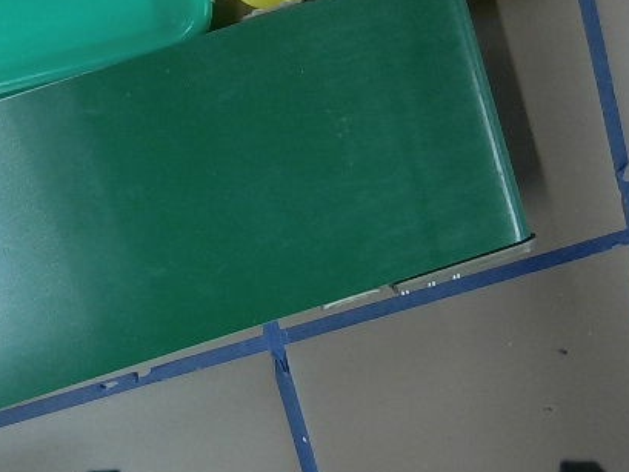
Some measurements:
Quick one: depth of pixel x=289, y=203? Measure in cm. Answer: 36.4cm, roughly.
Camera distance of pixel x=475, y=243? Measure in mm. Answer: It's roughly 375mm from the lens.
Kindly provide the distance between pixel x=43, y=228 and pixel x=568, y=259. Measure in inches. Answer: Somewhere around 12.4in.
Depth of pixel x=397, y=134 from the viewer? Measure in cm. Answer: 36.5cm or so.
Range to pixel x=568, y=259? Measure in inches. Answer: I'd estimate 18.1in.
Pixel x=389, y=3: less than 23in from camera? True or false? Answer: true
